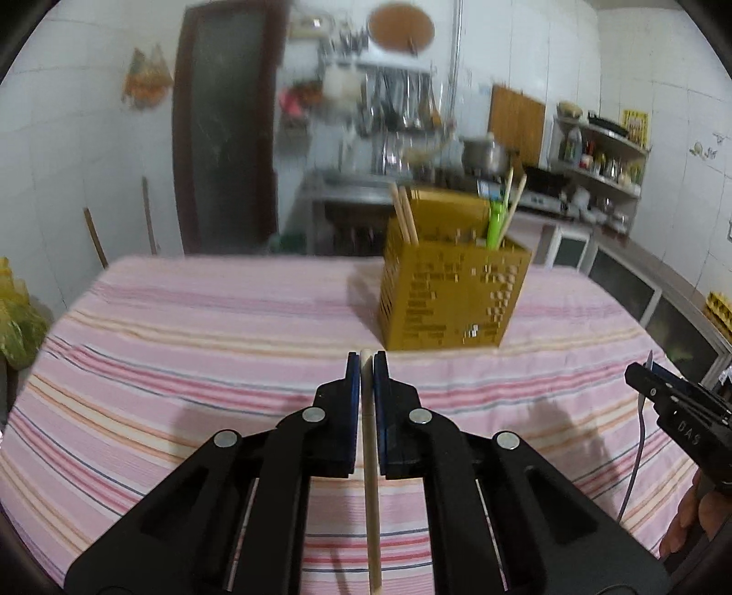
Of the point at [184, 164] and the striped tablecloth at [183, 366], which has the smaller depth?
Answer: the striped tablecloth at [183, 366]
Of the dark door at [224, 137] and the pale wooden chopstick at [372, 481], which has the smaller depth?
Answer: the pale wooden chopstick
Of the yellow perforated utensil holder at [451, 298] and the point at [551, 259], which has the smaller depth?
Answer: the yellow perforated utensil holder at [451, 298]
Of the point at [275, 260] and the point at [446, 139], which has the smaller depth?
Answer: the point at [275, 260]
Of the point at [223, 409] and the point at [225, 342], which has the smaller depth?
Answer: the point at [223, 409]
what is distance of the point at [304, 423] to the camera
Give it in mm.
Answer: 69 millimeters
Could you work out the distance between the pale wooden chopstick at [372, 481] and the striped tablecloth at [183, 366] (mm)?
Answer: 244 millimeters
